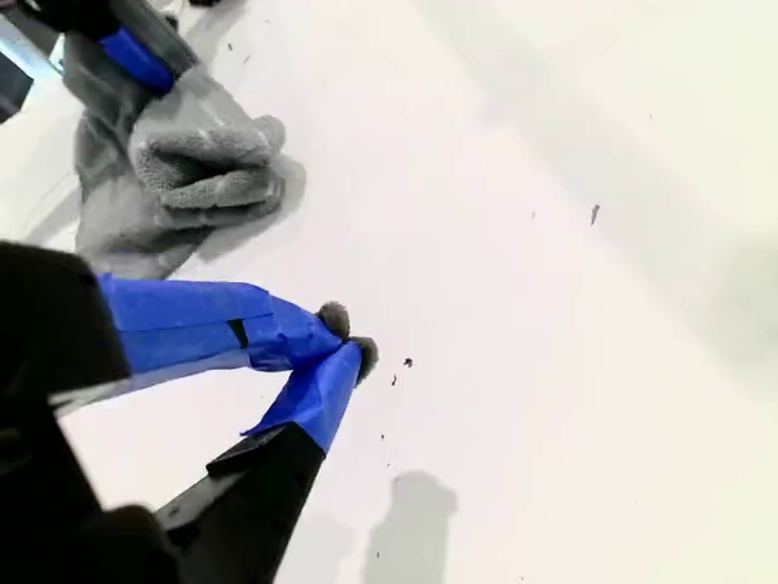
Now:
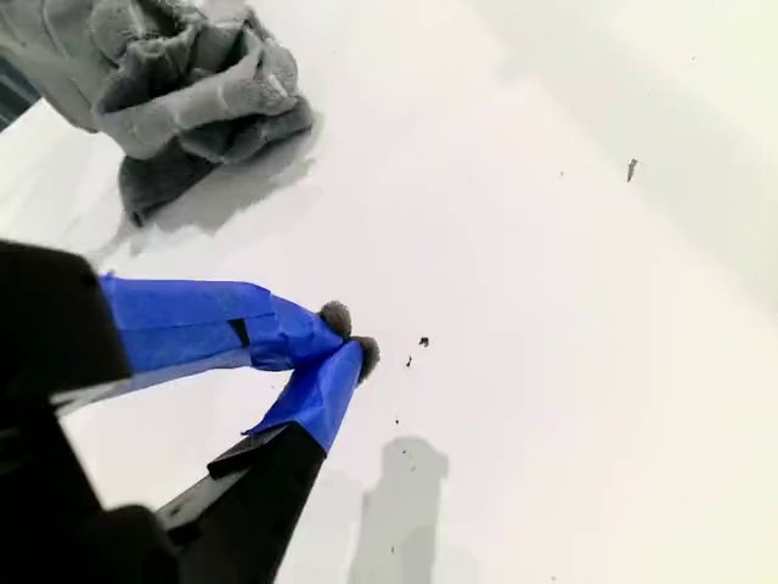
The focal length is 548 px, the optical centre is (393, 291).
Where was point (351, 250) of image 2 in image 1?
[340, 275]
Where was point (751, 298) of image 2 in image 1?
[694, 332]
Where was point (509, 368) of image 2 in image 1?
[486, 388]
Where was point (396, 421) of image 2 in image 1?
[382, 436]
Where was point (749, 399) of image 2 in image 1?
[690, 420]
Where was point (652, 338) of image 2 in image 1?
[610, 365]
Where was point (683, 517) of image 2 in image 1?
[634, 521]
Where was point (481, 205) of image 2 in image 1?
[461, 238]
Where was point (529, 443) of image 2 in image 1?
[503, 456]
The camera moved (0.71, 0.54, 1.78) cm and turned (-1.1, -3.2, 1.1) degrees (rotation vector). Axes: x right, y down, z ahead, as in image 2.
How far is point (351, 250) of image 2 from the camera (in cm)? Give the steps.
In image 1: (340, 275)
Lens distortion: small
Without the rotation = (340, 275) rotated by (1.1, 3.2, -1.1) degrees = (370, 265)
Parallax in x = 370 - 351 = 19 px
Pixels from centre = 370 - 393 = -23 px
Depth = (focal length * move right - pixels from centre * move ahead) / parallax = (548 * 0.71 - (-23) * 1.78) / 19 = (389.08 - (-40.94)) / 19 = 430.02 / 19 = 22.6 cm
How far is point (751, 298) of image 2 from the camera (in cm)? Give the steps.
In image 1: (694, 332)
Lens distortion: small
Without the rotation = (694, 332) rotated by (1.1, 3.2, -1.1) degrees = (735, 316)
Parallax in y = 316 - 298 = 18 px
Pixels from centre = 316 - 291 = 25 px
Depth = (focal length * move down - pixels from centre * move ahead) / parallax = (548 * 0.54 - 25 * 1.78) / 18 = (295.92 - 44.5) / 18 = 251.42 / 18 = 14.0 cm
